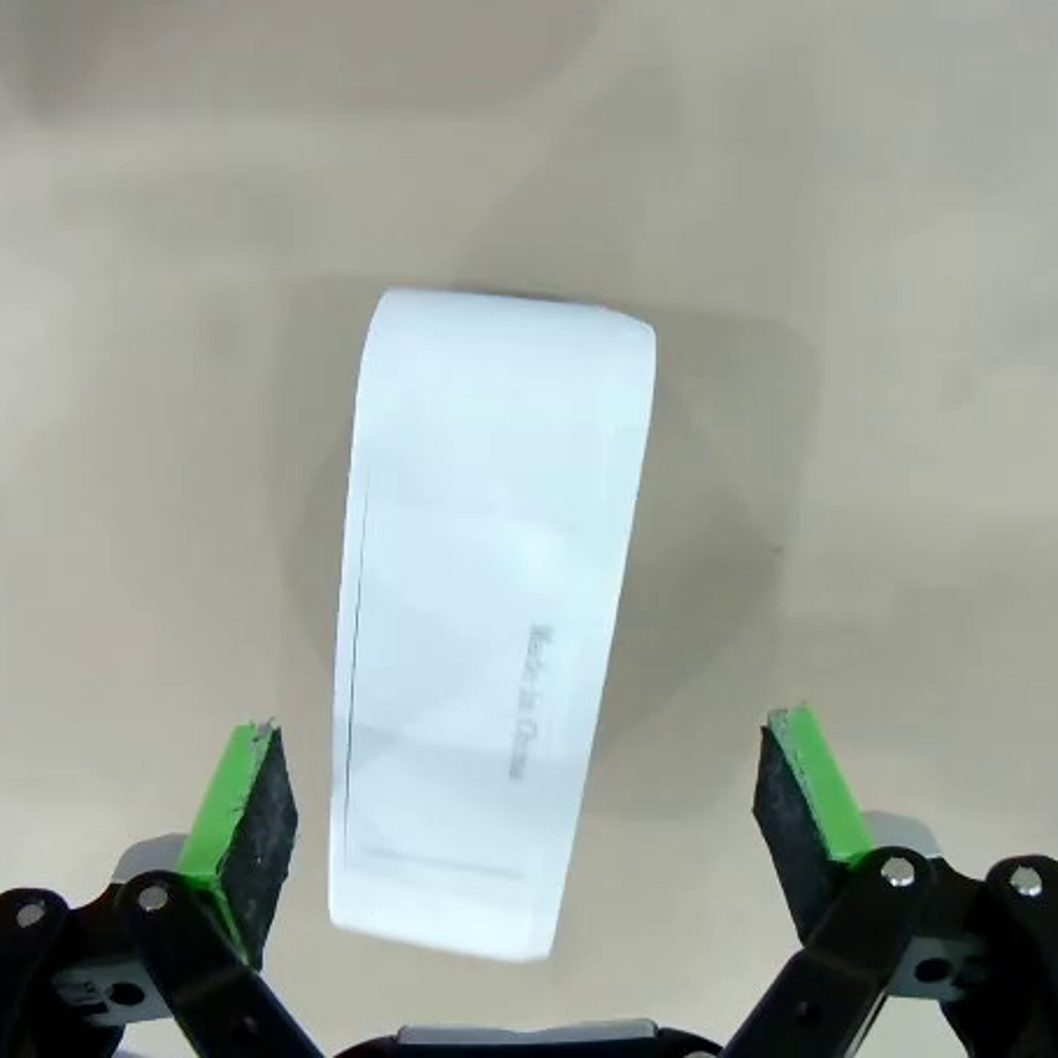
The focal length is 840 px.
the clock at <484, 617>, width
I'd say 1.8 inches.
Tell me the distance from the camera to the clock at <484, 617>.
Around 5.3 inches.
